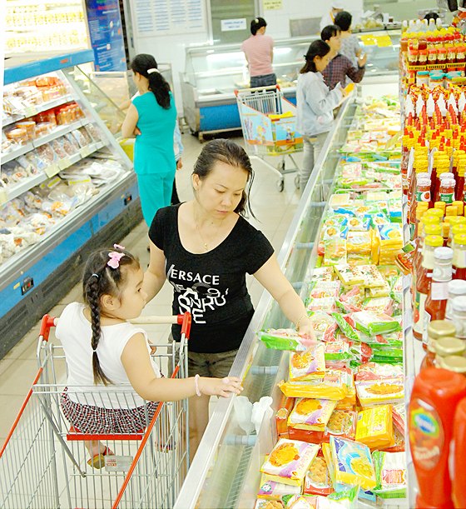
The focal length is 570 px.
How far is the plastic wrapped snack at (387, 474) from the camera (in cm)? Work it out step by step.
Endpoints: (389, 452), (389, 498)
True size ≈ 14.0 cm
Size in the image = 498 - 452 = 46 px
Depth = focal length · true size / size in the image = 570 · 14.0 / 46 = 173.5 cm
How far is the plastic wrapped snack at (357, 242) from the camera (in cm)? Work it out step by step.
Endpoints: (346, 242), (371, 242)
True size ≈ 13.8 cm
Size in the image = 371 - 346 = 25 px
Depth = focal length · true size / size in the image = 570 · 13.8 / 25 = 314.6 cm
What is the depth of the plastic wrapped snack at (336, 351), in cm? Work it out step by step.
Endpoints: (324, 352), (352, 352)
True size ≈ 11.1 cm
Size in the image = 352 - 324 = 28 px
Depth = focal length · true size / size in the image = 570 · 11.1 / 28 = 226.0 cm
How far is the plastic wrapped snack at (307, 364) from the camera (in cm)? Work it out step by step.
Endpoints: (319, 343), (319, 378)
True size ≈ 12.9 cm
Size in the image = 378 - 343 = 35 px
Depth = focal length · true size / size in the image = 570 · 12.9 / 35 = 210.1 cm
